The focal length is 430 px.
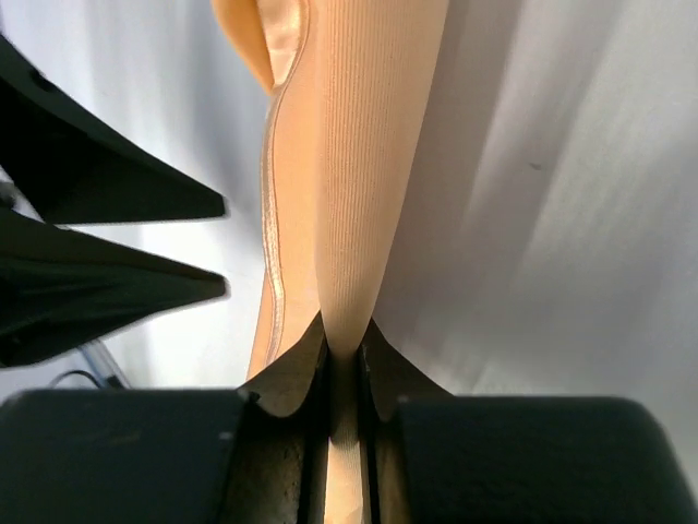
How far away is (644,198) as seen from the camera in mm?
85

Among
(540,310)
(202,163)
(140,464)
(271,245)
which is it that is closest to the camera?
(140,464)

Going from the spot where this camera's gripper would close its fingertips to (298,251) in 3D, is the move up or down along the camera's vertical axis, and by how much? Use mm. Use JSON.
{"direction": "up", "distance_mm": 22}

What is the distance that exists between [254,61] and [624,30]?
0.114 meters

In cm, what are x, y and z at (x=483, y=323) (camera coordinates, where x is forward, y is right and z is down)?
(12.0, 3.7, 1.7)

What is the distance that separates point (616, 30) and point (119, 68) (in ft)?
0.832

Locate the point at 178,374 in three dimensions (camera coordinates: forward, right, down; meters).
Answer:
(0.325, -0.132, 0.087)

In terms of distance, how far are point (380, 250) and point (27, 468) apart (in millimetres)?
100

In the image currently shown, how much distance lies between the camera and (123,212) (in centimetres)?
18.2

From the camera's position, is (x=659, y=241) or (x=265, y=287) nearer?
(x=659, y=241)

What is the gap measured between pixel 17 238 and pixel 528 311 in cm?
13.9

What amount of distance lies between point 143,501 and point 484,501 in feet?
0.076

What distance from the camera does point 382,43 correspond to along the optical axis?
99 millimetres

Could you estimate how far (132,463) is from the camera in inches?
1.19

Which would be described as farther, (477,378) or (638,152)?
(477,378)

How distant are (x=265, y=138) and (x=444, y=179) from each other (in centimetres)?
7.5

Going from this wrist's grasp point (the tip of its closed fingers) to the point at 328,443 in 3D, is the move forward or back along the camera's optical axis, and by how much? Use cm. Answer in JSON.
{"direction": "back", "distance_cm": 3.3}

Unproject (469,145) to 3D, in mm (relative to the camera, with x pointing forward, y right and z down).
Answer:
(108, 30, -29)

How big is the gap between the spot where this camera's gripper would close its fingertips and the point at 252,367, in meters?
0.092

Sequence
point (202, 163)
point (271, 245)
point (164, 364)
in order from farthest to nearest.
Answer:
point (164, 364) → point (202, 163) → point (271, 245)

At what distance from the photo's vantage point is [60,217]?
180mm

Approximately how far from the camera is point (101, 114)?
283 millimetres

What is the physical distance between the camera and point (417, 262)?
13.1 cm

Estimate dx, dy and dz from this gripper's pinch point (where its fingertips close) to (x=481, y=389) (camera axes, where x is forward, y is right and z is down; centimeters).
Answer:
(-2.3, 4.2, 2.0)

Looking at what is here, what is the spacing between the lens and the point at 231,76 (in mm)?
171

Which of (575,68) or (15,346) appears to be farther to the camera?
(15,346)

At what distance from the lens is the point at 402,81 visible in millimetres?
105
